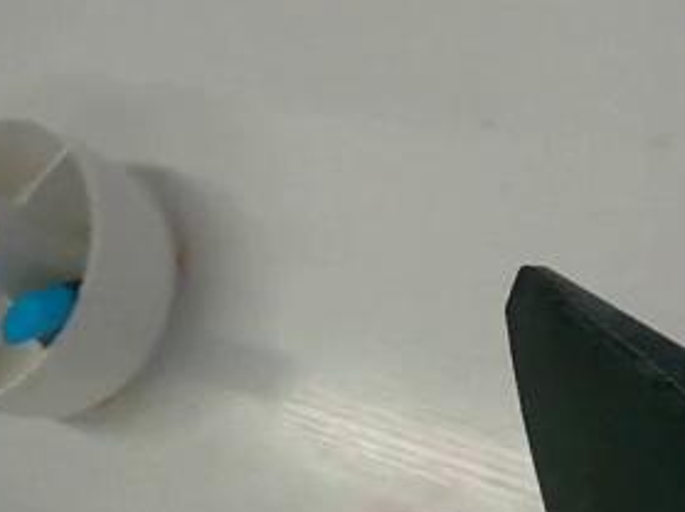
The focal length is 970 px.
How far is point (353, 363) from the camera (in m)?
0.46
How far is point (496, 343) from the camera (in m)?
0.43
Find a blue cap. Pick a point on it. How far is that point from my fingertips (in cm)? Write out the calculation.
Where the fingertips would meet: pixel (227, 290), depth ≈ 14.9 cm
Blue cap: pixel (38, 313), depth ≈ 42.3 cm
Ahead = object depth - fingertip depth = 42.3 - 14.9 = 27.4 cm
Right of the fingertips ≈ -9.3 cm
Down from the fingertips ≈ 4.6 cm
Straight-line distance = sqrt(ahead^2 + right^2 + down^2) = sqrt(27.4^2 + (-9.3)^2 + 4.6^2) = 29.3 cm
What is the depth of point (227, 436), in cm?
48.0
